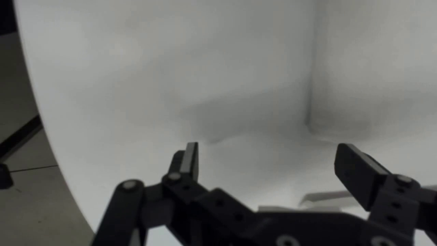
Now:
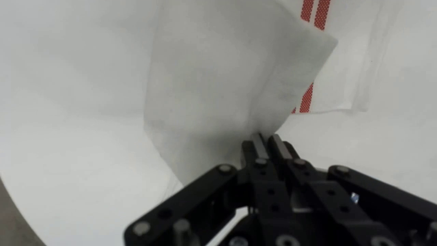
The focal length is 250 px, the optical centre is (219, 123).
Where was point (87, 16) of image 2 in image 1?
[156, 105]
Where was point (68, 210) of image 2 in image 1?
out of view
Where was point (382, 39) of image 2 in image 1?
out of view
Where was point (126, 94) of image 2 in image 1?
[215, 165]
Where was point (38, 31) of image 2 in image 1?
[116, 136]
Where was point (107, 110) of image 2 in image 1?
hidden
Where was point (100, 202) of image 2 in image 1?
out of view
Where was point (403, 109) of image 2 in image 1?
out of view
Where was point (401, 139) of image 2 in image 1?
out of view
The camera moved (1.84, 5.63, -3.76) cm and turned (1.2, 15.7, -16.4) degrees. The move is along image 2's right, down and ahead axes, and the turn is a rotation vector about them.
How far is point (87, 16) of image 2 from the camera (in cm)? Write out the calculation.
Same point in image 1: (156, 105)
Lens distortion: small
With the camera's turn undone = (156, 105) rotated by (-1.2, -15.7, 16.4) degrees = (85, 79)
Shift in y = 79 − 16 = 63 px
Pixels from centre = 79 − 123 = -44 px
Depth = (focal length × move down − pixels from centre × move ahead) ÷ shift = (250 × 5.63 − (-44) × (-3.76)) ÷ 63 = (1407.5 − 165.44) ÷ 63 = 1242.06 ÷ 63 = 19.7 cm
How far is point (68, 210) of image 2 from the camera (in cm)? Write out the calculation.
Same point in image 1: out of view, so can't triangulate
Depth ≈ 29.5 cm
